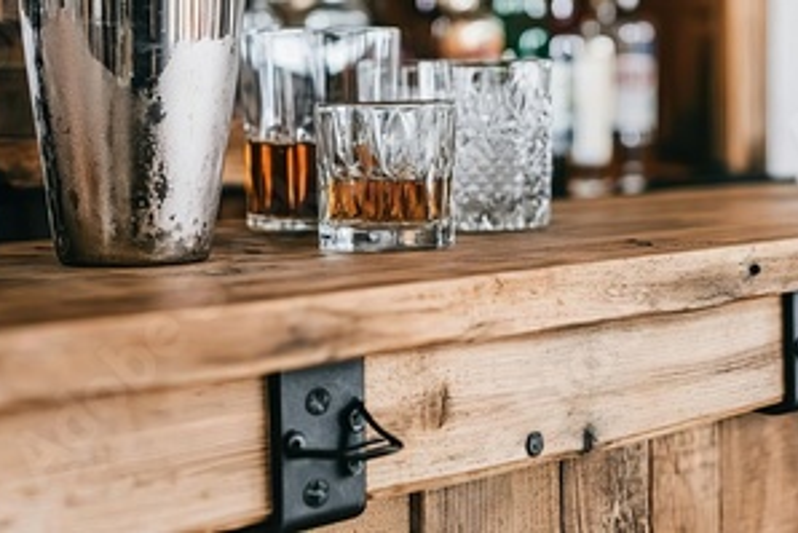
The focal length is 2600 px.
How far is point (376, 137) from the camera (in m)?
1.393
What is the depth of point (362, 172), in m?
1.396
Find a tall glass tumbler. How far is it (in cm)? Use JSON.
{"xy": [293, 108], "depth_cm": 151.4}
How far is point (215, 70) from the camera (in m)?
1.318
